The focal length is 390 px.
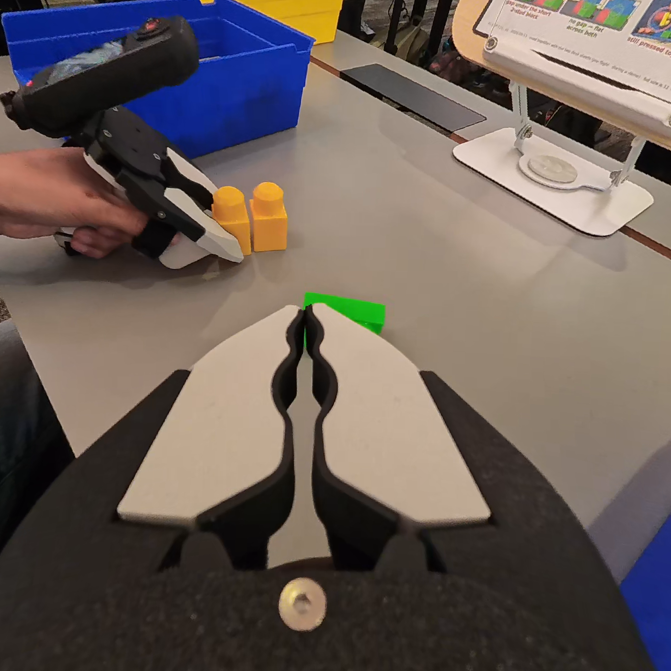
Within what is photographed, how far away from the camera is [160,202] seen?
27.3cm

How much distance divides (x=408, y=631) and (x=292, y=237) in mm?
378

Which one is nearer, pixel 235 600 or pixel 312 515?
pixel 235 600

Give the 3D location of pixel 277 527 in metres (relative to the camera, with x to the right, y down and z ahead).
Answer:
(-0.012, 0.038, 0.075)

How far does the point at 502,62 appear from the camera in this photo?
42.5 cm

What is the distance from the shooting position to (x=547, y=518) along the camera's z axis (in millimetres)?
66

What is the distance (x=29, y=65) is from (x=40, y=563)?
2.017 ft

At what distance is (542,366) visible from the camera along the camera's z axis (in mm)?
335

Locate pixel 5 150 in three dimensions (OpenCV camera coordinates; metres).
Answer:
(-0.383, -0.213, 0.419)

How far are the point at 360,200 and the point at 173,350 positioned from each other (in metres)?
0.278

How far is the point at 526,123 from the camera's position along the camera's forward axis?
0.556 m

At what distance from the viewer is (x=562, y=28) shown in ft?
1.314

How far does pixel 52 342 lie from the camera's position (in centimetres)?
27.8

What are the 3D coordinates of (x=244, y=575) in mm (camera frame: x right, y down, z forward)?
(-13, 33, 51)

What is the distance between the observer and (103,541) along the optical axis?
5.7 centimetres

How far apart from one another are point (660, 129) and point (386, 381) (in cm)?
42.6

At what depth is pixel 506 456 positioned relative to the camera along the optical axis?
77mm

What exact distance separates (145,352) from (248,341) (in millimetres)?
220

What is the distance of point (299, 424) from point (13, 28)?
549 millimetres
